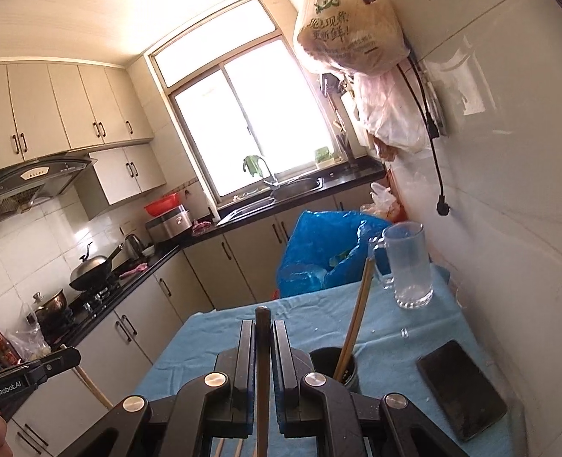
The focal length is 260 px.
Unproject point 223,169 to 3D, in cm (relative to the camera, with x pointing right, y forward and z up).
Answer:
(-49.8, 224.0, 52.4)

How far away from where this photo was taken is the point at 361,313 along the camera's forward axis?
0.920 feet

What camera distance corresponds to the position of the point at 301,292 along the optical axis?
0.83 meters

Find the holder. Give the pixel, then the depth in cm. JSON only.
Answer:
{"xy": [335, 367], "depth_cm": 30.3}

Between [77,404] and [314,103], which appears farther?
[314,103]

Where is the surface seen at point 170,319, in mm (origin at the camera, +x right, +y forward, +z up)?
(-675, 1427, -547)

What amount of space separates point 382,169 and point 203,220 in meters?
1.51

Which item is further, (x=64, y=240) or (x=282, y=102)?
(x=282, y=102)

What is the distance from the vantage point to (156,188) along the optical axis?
2.18 m

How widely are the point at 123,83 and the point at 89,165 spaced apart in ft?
3.50

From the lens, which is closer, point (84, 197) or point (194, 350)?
point (194, 350)

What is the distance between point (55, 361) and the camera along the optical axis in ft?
0.44

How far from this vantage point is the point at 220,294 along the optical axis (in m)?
1.85

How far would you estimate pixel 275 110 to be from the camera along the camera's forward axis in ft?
6.48

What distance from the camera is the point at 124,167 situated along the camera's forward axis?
5.721ft

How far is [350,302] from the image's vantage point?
1.785 feet

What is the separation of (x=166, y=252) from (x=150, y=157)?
3.311 ft

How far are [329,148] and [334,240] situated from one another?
1.33 meters
